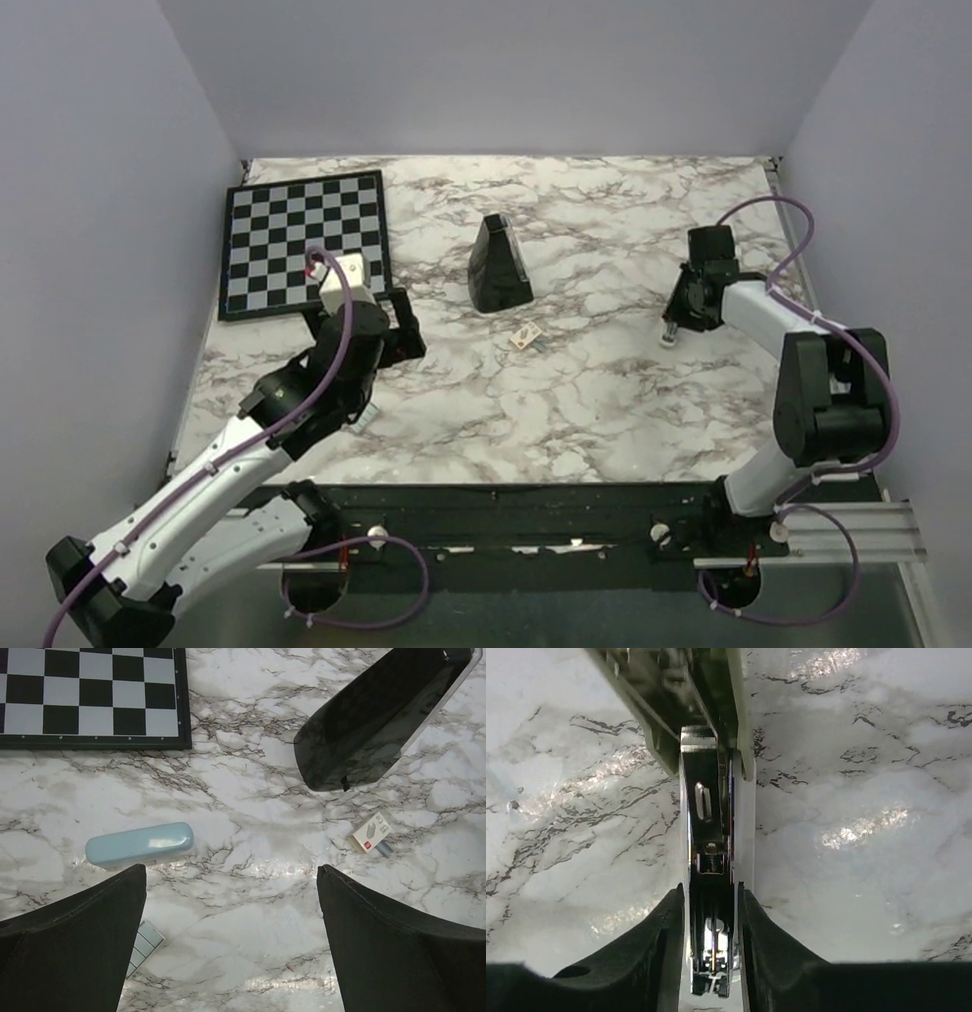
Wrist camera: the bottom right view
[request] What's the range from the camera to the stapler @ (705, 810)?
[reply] The camera is 12.1 cm from the stapler @ (705, 810).
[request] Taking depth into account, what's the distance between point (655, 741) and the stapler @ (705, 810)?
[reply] Looks like 2.6 cm.
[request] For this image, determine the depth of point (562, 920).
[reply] Somewhere near 18.8 cm.
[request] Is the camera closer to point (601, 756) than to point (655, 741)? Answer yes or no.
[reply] No
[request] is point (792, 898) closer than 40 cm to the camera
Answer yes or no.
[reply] Yes
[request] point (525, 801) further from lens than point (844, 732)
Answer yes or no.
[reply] Yes
